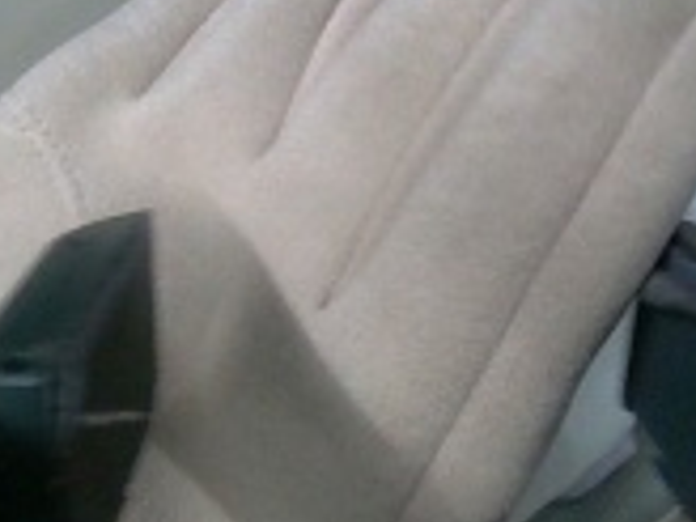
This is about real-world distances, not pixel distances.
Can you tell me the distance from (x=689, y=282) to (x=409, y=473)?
32 mm

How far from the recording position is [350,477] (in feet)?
0.290

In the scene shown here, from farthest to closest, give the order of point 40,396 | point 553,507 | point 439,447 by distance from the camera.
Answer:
point 553,507, point 439,447, point 40,396

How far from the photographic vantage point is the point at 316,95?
0.098m

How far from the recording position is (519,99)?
90 millimetres

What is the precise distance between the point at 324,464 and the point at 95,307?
2.8 cm

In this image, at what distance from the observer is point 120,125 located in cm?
10.3

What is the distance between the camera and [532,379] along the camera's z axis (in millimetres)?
88

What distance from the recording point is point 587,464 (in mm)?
145

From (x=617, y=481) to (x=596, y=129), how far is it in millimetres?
86

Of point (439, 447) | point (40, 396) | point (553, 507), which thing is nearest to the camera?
point (40, 396)

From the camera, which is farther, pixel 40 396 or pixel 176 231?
pixel 176 231

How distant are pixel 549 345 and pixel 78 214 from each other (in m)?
0.051

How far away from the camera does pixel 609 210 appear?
0.294 ft

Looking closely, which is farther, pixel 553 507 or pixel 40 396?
pixel 553 507

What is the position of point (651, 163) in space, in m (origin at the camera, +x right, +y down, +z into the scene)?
(0.029, -0.010, 0.091)

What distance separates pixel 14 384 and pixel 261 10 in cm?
5.6

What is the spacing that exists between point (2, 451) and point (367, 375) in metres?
0.035

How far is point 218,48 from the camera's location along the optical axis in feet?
0.342

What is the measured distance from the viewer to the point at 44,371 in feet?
0.220

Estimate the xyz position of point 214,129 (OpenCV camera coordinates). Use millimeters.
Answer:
(-15, -14, 100)

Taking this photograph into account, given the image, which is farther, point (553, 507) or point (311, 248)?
point (553, 507)

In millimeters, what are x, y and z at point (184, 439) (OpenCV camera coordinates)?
(-17, 19, 96)
